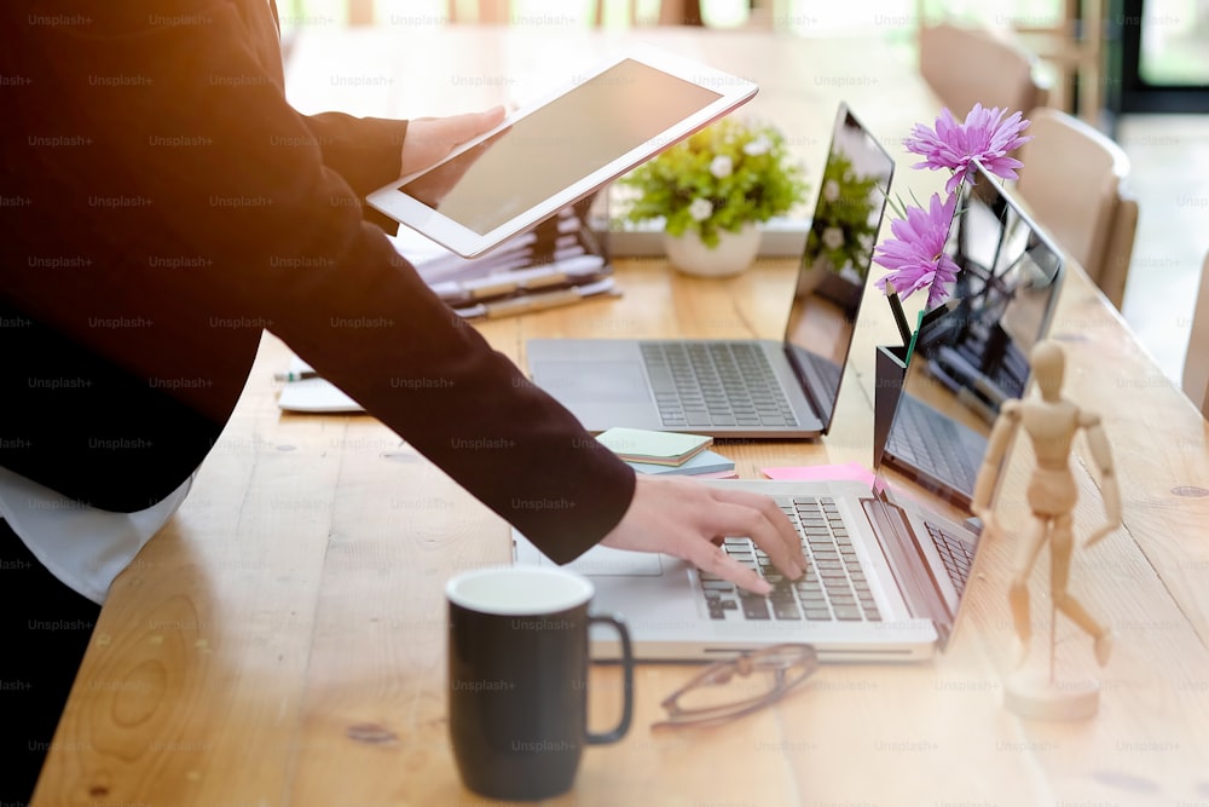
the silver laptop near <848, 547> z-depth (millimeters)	1223
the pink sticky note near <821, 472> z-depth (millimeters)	1360
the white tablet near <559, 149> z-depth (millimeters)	1452
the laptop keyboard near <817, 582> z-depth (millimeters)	1181
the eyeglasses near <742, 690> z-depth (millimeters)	1096
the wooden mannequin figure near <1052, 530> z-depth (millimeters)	1046
